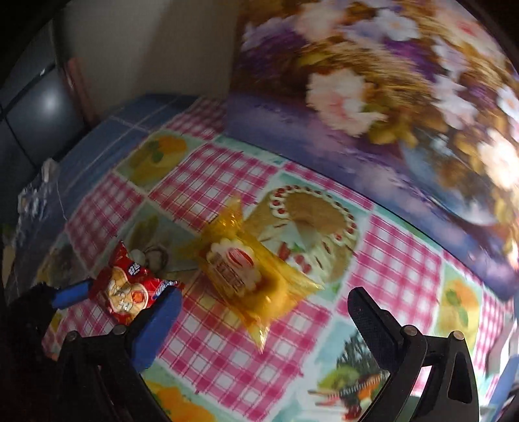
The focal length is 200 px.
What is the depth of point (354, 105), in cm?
16.4
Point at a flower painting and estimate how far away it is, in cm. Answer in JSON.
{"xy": [337, 87], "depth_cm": 16.0}
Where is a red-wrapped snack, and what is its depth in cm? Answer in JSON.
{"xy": [126, 287], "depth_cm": 13.2}
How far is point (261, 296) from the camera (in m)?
0.130
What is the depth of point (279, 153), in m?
0.252
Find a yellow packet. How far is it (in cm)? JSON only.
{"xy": [258, 284], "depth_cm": 13.1}
